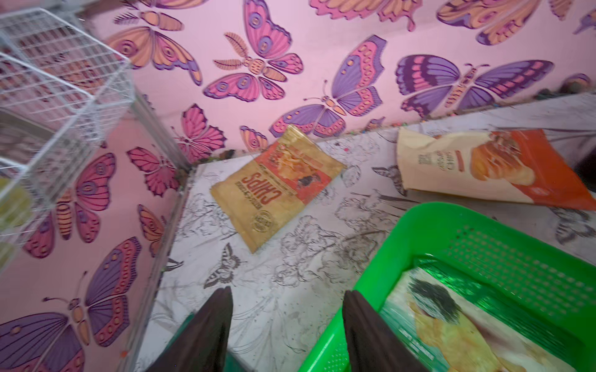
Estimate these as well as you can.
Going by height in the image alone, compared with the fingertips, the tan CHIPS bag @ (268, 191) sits higher.
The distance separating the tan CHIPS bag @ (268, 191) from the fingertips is 15.9 inches.
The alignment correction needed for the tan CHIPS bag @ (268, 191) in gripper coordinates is 1.9 inches to the left and 6.0 inches down.
